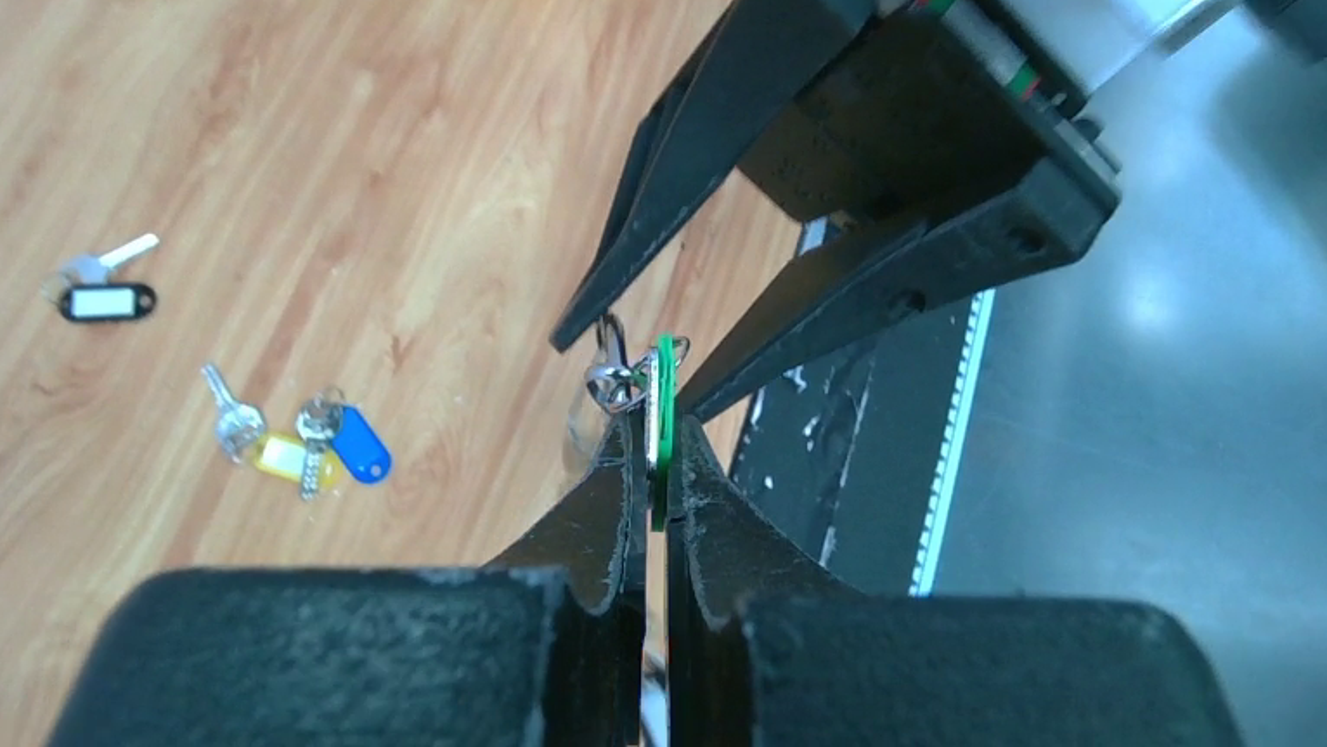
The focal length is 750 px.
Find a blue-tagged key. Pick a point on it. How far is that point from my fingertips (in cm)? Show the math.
Where the fingertips would meet: pixel (657, 426), depth ≈ 14.9 cm
Blue-tagged key: pixel (357, 444), depth ≈ 41.0 cm
Ahead = object depth - fingertip depth = 41.0 - 14.9 = 26.1 cm
Right of the fingertips ≈ -16.7 cm
Down from the fingertips ≈ 4.1 cm
Distance = √(ahead² + right² + down²) = √(26.1² + (-16.7)² + 4.1²) = 31.3 cm
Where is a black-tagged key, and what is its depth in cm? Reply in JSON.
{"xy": [92, 304], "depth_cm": 41.0}
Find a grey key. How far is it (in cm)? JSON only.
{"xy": [239, 427], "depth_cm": 40.5}
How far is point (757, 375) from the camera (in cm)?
19.7
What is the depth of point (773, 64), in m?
0.152
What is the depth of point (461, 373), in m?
0.431
